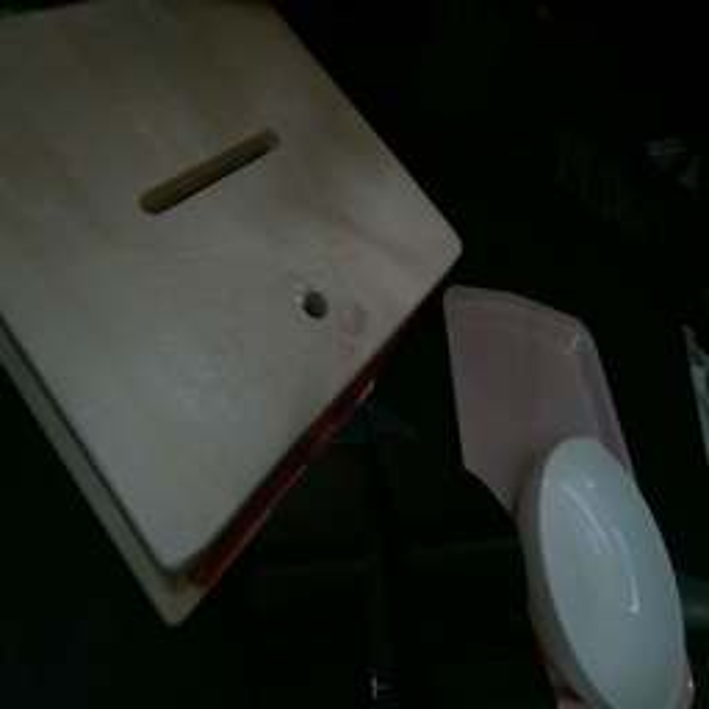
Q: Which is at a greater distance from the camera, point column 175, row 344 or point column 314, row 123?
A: point column 314, row 123
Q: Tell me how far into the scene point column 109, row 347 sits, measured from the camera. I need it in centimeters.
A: 11.8
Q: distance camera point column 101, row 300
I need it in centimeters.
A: 12.1
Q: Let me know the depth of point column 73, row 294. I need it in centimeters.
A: 11.9
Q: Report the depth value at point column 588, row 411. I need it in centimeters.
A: 34.9
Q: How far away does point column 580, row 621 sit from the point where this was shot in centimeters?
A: 27.0
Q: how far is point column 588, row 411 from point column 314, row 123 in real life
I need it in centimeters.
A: 28.8
